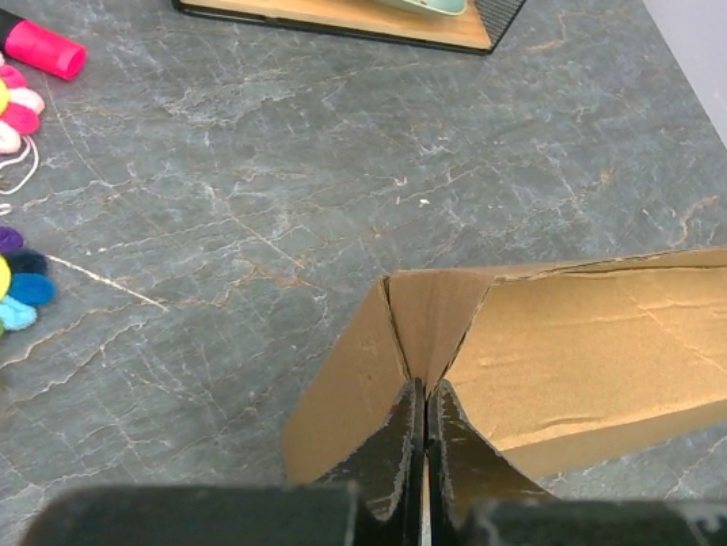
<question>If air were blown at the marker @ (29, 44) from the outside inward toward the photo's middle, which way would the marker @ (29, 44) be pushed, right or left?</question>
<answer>right</answer>
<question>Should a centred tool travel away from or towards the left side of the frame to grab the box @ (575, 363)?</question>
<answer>away from</answer>
